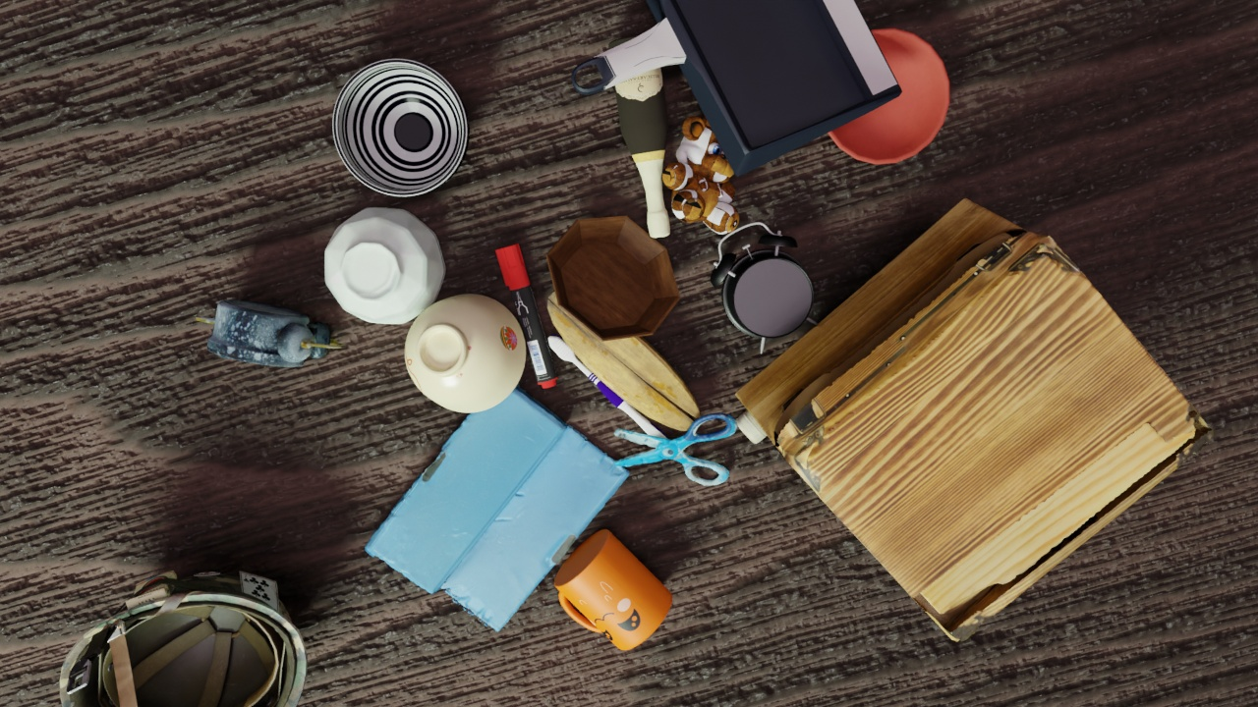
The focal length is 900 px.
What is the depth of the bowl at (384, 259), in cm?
86.2
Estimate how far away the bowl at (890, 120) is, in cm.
85.4
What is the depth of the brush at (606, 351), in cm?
89.2
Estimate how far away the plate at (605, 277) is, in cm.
86.0
